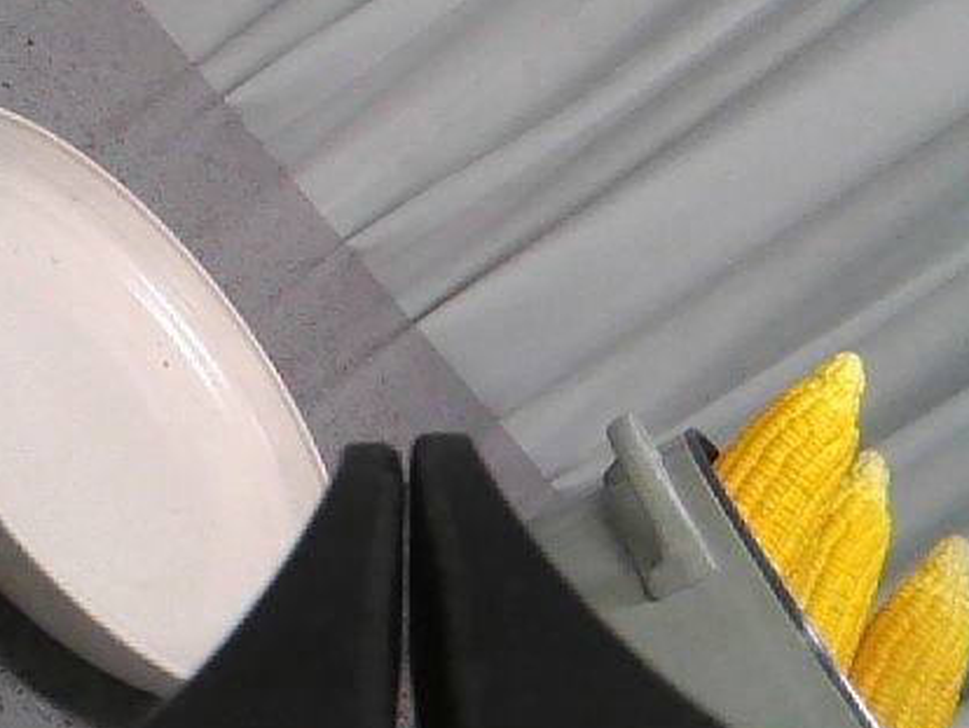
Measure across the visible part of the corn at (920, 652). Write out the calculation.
Real span ≈ 4.8 cm
Endpoints: (863, 634), (968, 668)
Apparent span = sqrt((968 - 863)^2 + (668 - 634)^2) = 110 px
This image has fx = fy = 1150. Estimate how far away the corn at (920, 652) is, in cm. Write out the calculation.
Distance from the camera = focal length * real span / apparent span = 1150 * 4.8 / 110 = 50.2 cm
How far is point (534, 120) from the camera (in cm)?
79.2
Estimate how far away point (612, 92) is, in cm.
76.9
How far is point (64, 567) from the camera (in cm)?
28.7
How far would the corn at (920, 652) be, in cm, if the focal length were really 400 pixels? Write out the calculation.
Distance from the camera = focal length * real span / apparent span = 400 * 4.8 / 110 = 17.5 cm
